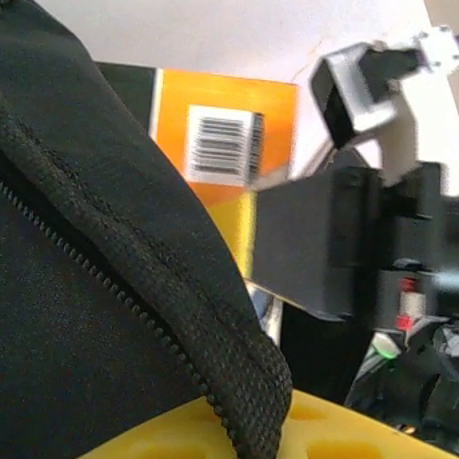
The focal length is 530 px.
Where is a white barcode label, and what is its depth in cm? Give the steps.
Pixel: (224, 138)
Edge pixels: (220, 183), (227, 110)
Span in pixels = sqrt((227 - 220)**2 + (183 - 110)**2) = 73 px
True span ~ 3.4 cm
Depth = focal length * true span / span in pixels = 530 * 3.4 / 73 = 24.7 cm
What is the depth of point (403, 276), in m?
0.20
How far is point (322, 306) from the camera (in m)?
0.21
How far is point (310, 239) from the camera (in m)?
0.21
